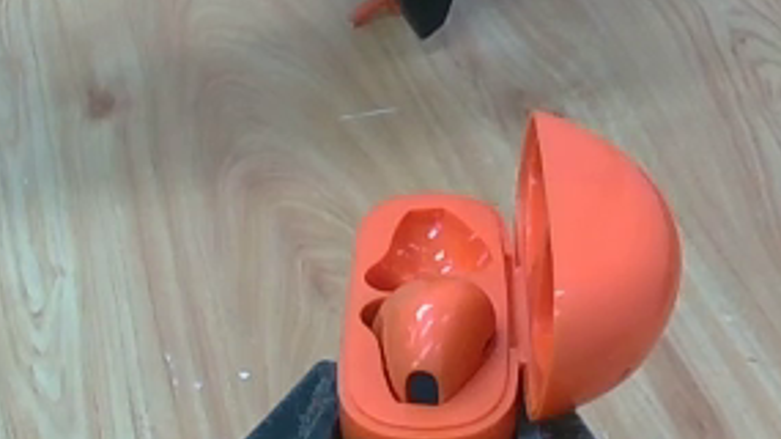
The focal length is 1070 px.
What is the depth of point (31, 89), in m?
0.421
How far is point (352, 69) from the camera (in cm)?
43.0
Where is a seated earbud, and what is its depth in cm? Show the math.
Location: (437, 322)
Opposite edges: (434, 278), (434, 404)
Apparent span = 404 - 278 = 126 px
Physical span ≈ 1.5 cm
Distance = focal length · physical span / apparent span = 1070 · 1.5 / 126 = 12.7 cm
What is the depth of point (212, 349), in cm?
34.4
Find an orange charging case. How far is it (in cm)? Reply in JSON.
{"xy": [582, 281], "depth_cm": 11.1}
